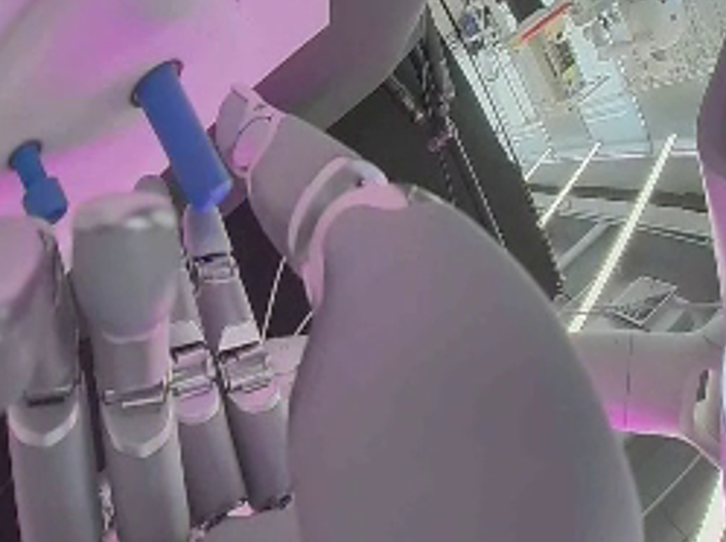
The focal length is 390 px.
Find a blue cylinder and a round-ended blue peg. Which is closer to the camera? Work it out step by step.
Blue cylinder: at (202, 173), depth ≈ 12.1 cm
Round-ended blue peg: at (45, 199), depth ≈ 9.7 cm
Compare the depths: 9.7 < 12.1
Closer: round-ended blue peg
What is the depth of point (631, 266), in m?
3.421
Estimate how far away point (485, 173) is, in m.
1.366
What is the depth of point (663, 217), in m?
3.178
